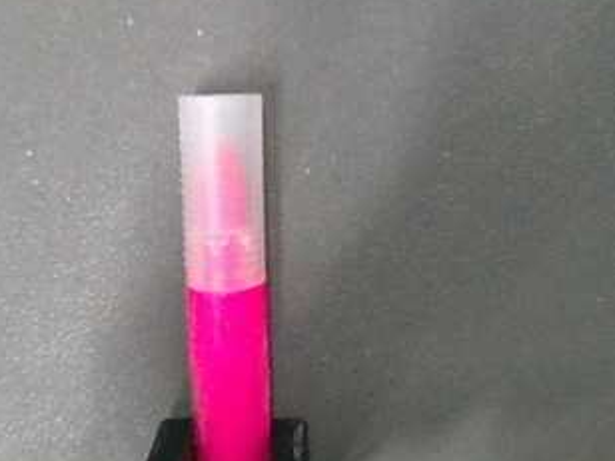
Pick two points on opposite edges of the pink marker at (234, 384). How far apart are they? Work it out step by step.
Real size ≈ 1.5 cm
Edge pixels: (192, 386), (270, 384)
Size in the image = √((270 - 192)² + (386 - 384)²) = 78 px
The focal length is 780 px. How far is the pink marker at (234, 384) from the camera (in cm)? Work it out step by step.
Depth = focal length · real size / size in the image = 780 · 1.5 / 78 = 15.0 cm
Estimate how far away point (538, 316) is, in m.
0.152
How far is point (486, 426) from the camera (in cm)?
15.7
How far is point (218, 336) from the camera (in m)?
0.142
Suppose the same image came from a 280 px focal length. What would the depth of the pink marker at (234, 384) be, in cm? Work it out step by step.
Depth = focal length · real size / size in the image = 280 · 1.5 / 78 = 5.4 cm
